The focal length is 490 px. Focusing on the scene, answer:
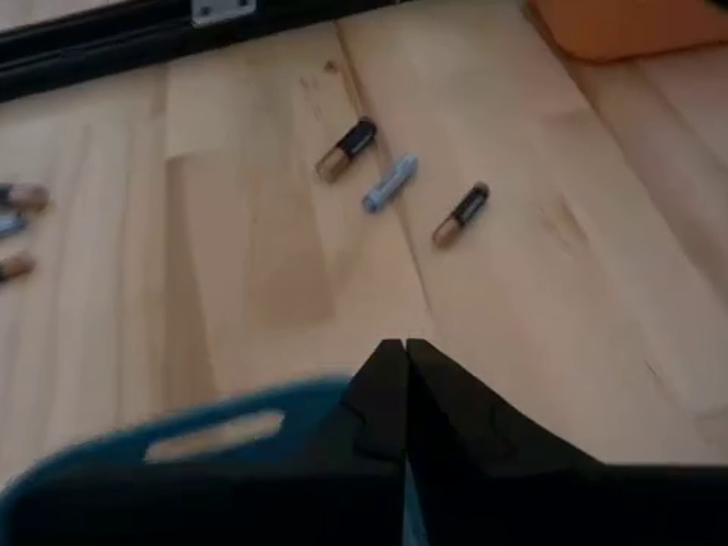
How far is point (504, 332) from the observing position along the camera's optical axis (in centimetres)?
23.7

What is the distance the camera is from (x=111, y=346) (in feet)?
0.849

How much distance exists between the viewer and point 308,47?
0.379m

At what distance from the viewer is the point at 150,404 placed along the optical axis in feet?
0.782

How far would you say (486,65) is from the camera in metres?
0.343

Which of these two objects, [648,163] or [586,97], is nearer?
[648,163]

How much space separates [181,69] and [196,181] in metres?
0.129

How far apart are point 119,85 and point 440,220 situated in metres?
0.286

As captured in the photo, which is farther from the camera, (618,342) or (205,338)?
(205,338)

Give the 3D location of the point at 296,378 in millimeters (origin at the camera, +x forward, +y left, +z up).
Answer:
(237, 33, -51)

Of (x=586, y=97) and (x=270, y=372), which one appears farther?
(x=586, y=97)

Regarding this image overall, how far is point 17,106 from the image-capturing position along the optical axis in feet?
1.267

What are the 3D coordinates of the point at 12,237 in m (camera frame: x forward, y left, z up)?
(0.311, 0.227, 0.023)

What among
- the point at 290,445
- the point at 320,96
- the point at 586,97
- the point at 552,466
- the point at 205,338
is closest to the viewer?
the point at 552,466

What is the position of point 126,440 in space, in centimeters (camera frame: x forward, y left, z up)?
(15.2, 7.5, -5.3)

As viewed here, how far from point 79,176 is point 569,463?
36.5cm

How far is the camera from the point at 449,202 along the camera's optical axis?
28.3 centimetres

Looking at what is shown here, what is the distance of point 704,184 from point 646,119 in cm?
5.6

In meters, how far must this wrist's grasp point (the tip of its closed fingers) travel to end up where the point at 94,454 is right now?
0.109

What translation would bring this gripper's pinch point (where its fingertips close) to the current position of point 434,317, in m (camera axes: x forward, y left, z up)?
(0.137, -0.027, -0.002)

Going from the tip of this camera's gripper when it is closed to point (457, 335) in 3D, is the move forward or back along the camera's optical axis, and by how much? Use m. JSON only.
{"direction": "forward", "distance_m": 0.130}

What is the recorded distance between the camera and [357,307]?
0.834 ft

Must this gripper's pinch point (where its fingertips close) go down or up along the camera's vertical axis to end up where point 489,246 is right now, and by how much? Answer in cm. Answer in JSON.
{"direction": "up", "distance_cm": 3.4}

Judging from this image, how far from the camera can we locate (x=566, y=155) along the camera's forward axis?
0.292 metres

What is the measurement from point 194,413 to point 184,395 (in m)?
0.097

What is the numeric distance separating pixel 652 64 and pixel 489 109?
113mm

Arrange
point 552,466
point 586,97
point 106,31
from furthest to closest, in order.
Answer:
point 106,31
point 586,97
point 552,466
